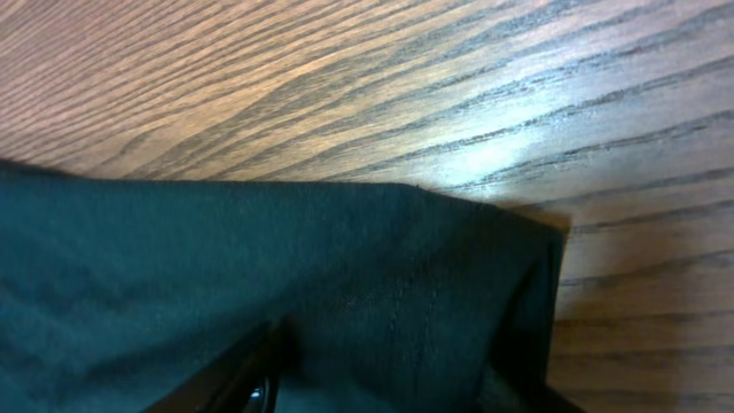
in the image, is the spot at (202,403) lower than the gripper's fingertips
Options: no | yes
yes
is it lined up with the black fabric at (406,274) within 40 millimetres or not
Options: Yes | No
Yes
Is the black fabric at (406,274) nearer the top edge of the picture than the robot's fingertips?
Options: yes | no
yes
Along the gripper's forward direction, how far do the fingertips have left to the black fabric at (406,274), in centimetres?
1.3 centimetres.
